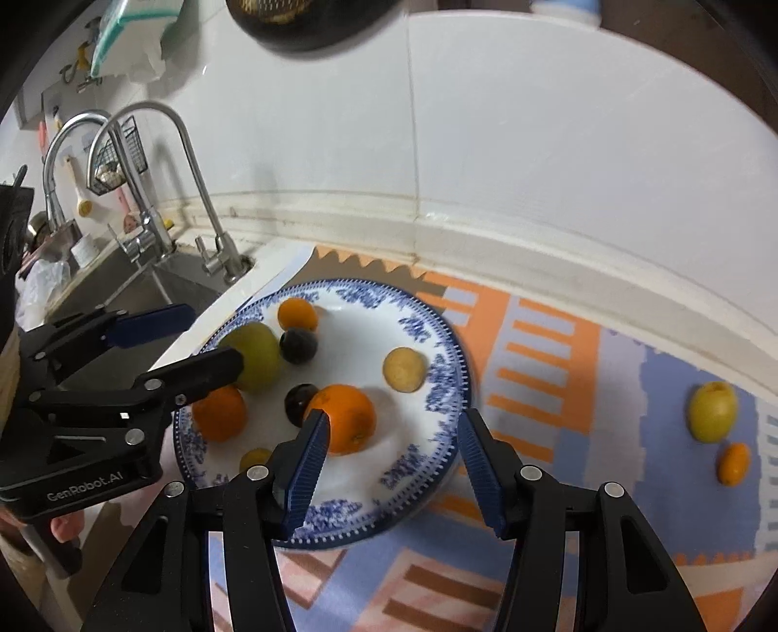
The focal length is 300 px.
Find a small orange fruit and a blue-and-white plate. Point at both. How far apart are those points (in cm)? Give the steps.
Small orange fruit: at (349, 409), depth ≈ 15.4 cm
Blue-and-white plate: at (365, 490), depth ≈ 14.7 cm
Gap in the image plane ≈ 4.6 cm
Depth gap = 15.4 - 14.7 = 0.7 cm
Total distance = √(gap in the image plane² + depth gap²) = √(4.6² + 0.7²) = 4.7 cm
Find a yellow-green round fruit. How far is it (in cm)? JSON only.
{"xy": [255, 341], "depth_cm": 17.2}
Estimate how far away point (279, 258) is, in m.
0.335
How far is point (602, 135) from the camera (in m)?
0.145
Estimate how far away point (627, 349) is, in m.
0.197
